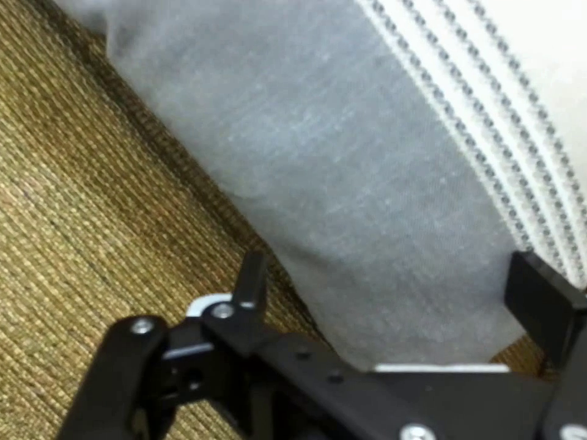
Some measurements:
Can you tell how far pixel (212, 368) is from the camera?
11.5 cm
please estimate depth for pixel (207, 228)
20.2 cm
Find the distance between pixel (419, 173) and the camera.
14.0 cm
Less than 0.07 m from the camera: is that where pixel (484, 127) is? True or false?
false
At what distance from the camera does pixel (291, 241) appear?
16.6 cm
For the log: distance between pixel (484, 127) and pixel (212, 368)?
10.4 cm
